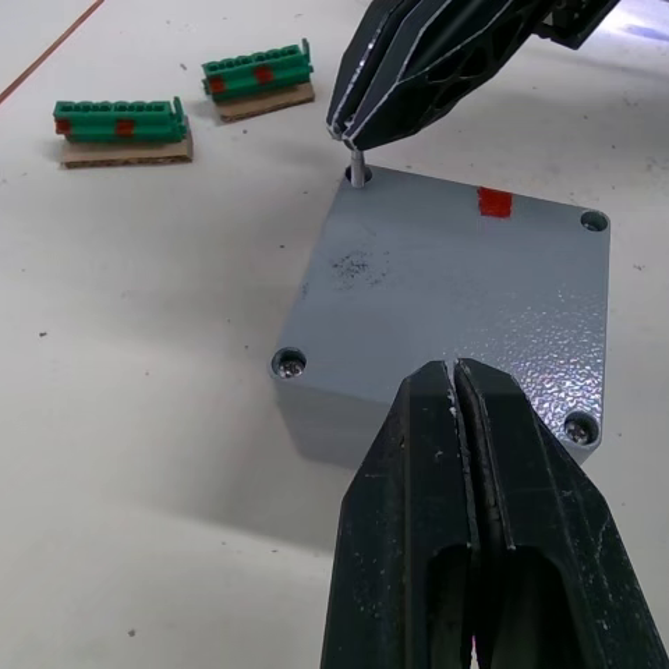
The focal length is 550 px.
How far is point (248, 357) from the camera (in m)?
0.19
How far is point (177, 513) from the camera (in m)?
0.16
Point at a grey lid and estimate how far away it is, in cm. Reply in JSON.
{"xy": [453, 293], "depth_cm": 13.5}
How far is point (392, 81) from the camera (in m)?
0.14
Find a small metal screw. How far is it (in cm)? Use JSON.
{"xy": [357, 170], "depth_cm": 14.7}
